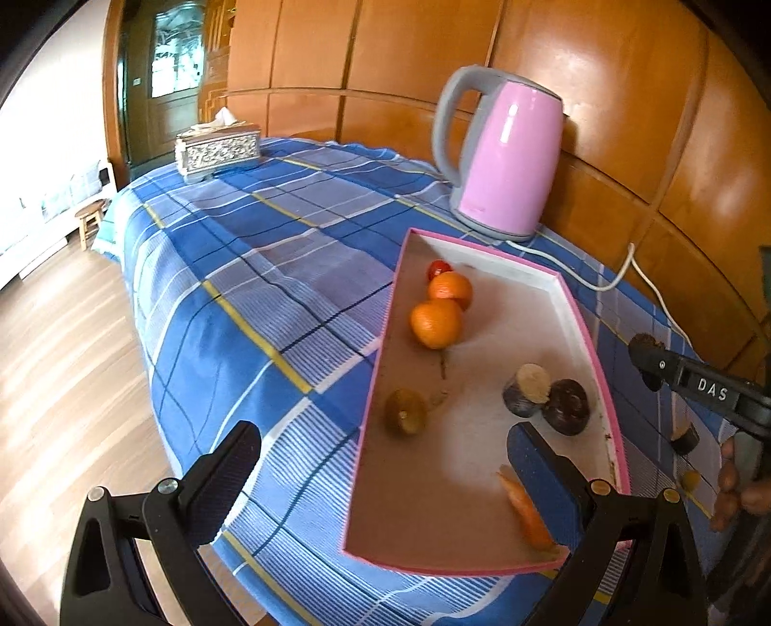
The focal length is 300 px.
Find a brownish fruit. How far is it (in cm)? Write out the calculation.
Location: (405, 412)
Edges: (402, 435), (408, 390)
Size in pixels = √((408 - 402)² + (435 - 390)²) = 45 px
Actual size ≈ 2.7 cm
Distance from the camera = focal length · actual size / size in pixels = 300 · 2.7 / 45 = 18.0 cm
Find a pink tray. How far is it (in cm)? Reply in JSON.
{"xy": [482, 377], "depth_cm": 21.9}
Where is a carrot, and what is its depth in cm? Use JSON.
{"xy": [525, 511], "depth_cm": 13.9}
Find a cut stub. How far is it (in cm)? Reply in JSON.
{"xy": [526, 390], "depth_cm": 18.7}
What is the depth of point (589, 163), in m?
0.376
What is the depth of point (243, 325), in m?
0.220
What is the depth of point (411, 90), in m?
0.503
